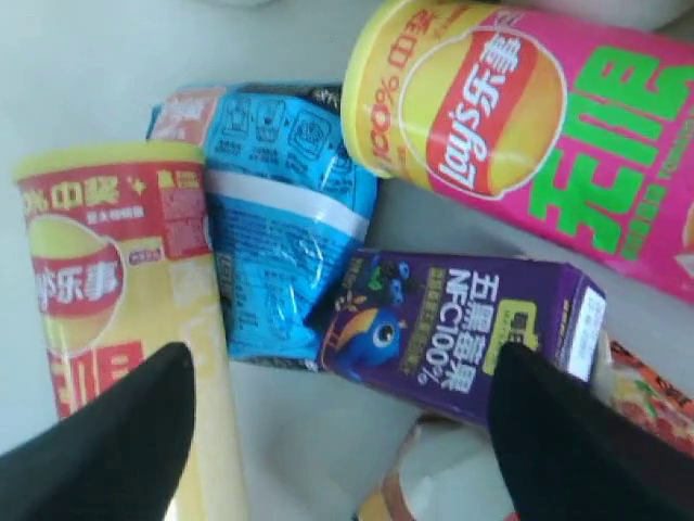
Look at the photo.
### Which way, and how far, should the hand shift sideways to be centered on the pink chip can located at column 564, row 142? No need to be exact. Write numbers in words.
six centimetres to the right

### Which way, and how far, should the hand shift sideways to be centered on the dark purple carton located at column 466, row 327? No need to be exact. Write numbers in words.
four centimetres to the right

### Distance the end effector must still advance to come level with the dark purple carton? No need to be exact. Write numbers in words.
four centimetres

### Measured only along the gripper's pointing direction, how far away from the fingertips is the pink chip can? No need to be exact. Write numbers in words.
four centimetres

